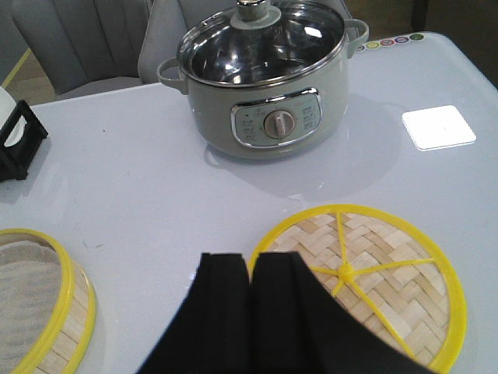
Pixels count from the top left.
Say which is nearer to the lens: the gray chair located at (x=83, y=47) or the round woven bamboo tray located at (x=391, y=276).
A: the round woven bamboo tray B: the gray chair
A
